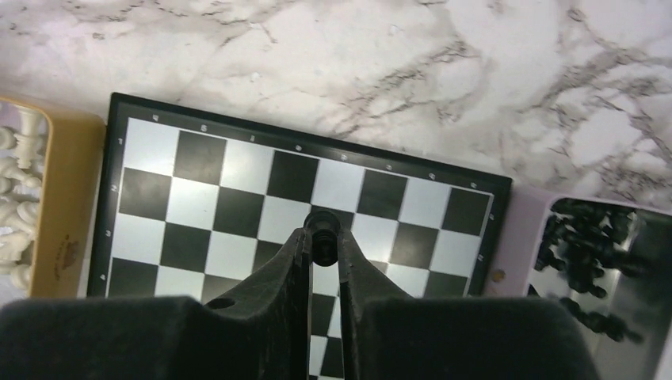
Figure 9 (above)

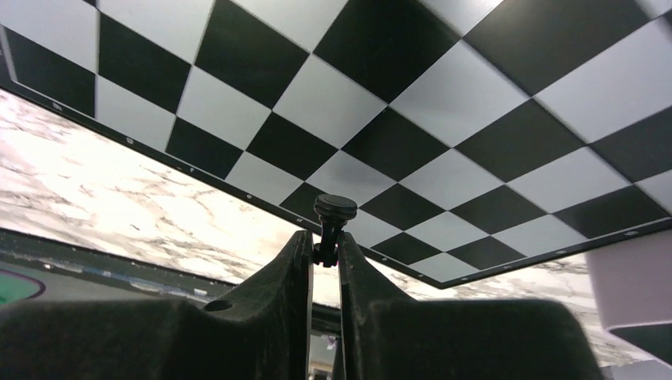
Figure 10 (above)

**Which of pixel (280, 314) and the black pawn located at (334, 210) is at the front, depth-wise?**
pixel (280, 314)

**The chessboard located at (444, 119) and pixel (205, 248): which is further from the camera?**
pixel (205, 248)

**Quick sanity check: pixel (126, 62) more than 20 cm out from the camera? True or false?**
False

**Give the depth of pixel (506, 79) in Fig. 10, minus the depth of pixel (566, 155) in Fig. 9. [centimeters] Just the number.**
-16.1

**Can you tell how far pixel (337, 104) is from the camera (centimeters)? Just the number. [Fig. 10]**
12.5

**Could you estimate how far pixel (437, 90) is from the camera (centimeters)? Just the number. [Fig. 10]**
11.2

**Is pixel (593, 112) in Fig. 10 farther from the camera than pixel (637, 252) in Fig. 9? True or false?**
False

